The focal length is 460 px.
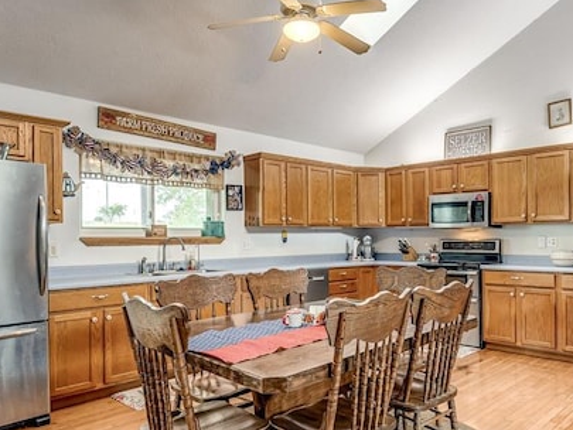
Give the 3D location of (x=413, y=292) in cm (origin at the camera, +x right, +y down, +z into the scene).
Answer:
(56, 34, 195)

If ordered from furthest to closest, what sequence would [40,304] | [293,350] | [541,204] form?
[541,204] → [40,304] → [293,350]

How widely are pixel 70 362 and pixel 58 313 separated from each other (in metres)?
0.39

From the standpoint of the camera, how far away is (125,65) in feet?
13.4

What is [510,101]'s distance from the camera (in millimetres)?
5266

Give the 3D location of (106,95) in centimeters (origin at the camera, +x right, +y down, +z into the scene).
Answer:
(-162, -108, 437)

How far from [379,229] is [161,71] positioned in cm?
386

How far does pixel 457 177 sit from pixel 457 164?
16 cm

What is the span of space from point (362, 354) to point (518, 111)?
452 centimetres

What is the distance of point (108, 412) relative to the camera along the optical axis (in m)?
3.45

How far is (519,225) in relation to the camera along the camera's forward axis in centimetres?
513

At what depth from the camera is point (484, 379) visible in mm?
3839

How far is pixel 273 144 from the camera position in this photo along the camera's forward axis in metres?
5.90

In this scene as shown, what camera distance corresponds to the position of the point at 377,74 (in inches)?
203

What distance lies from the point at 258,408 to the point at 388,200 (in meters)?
4.56

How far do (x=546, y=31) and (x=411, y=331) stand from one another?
4.36 meters

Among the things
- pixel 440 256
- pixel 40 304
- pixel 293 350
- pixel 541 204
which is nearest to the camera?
pixel 293 350

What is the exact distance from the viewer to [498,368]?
4164 mm

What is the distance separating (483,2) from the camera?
14.9 ft

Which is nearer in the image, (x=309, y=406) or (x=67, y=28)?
(x=309, y=406)

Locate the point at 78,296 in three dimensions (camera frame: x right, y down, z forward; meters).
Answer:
(-1.59, 0.63, 3.62)

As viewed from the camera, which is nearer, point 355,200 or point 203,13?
point 203,13

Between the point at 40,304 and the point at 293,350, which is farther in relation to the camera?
the point at 40,304
